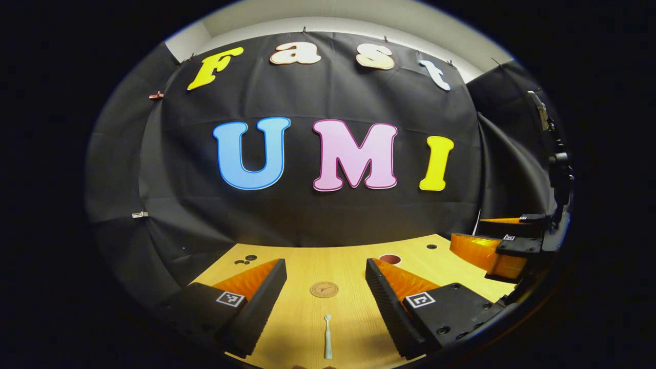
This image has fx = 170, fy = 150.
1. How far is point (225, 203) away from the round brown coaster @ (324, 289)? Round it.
About 55 centimeters
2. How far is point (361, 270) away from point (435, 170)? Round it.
About 61 centimeters
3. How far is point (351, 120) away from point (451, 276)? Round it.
About 80 centimeters
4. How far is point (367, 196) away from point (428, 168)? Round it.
About 34 centimeters
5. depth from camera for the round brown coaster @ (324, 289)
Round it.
About 42 centimeters
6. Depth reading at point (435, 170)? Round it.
About 67 centimeters
